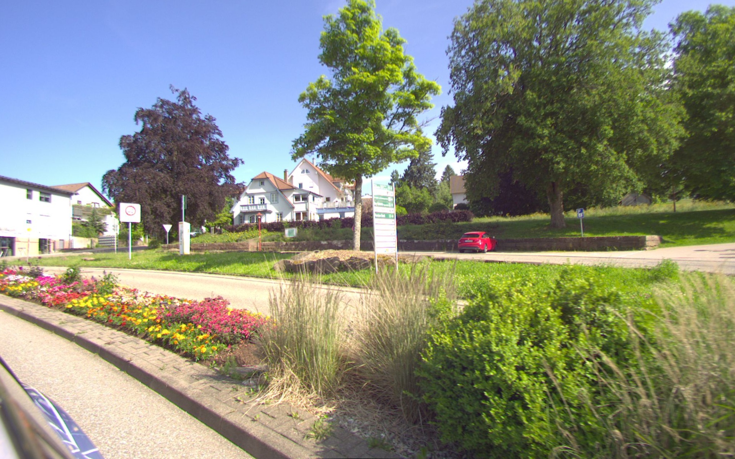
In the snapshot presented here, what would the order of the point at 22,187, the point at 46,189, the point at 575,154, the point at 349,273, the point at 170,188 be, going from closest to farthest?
the point at 349,273
the point at 575,154
the point at 170,188
the point at 22,187
the point at 46,189

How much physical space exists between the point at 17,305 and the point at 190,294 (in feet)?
11.2

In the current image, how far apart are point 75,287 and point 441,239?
89.3 feet

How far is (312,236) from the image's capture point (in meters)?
36.7

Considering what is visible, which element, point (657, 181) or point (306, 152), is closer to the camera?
point (306, 152)

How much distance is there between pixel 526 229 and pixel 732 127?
43.8 ft

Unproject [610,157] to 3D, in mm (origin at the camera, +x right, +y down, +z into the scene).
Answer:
(15240, -4243, 23450)

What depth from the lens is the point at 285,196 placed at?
5576 cm

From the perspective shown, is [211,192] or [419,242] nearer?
[419,242]

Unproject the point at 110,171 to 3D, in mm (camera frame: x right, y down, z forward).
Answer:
(-26354, -5816, 39994)

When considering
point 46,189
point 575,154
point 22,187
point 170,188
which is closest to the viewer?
point 575,154

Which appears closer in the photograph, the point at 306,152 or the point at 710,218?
the point at 306,152

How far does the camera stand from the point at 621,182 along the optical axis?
78.9 feet

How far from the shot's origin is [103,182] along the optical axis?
41.5m

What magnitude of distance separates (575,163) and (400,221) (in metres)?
24.6

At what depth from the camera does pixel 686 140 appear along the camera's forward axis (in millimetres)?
27155

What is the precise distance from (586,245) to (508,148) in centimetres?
914

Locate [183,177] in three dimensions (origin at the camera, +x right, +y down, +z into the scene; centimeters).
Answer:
(-1922, -531, 4116)

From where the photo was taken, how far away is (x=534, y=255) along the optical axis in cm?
2232

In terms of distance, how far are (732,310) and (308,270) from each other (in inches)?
395

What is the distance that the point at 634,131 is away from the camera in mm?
23500

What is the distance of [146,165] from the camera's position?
4000 centimetres

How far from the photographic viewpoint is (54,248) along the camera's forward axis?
4974 centimetres
